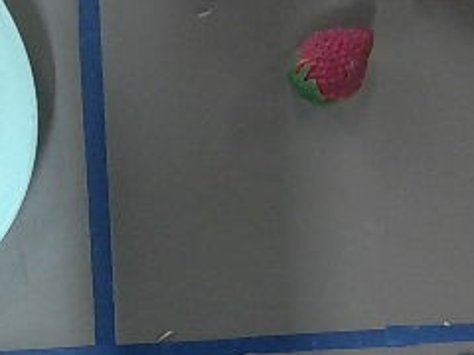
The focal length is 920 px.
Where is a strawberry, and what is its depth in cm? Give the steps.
Location: (330, 71)
Opposite edges: (295, 66), (366, 66)
Span in pixels = 366 - 295 = 71 px
Physical span ~ 3.0 cm
Distance = focal length * physical span / span in pixels = 920 * 3.0 / 71 = 38.9 cm
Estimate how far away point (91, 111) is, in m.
0.423
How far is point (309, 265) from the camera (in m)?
0.448
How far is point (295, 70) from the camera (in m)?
0.407
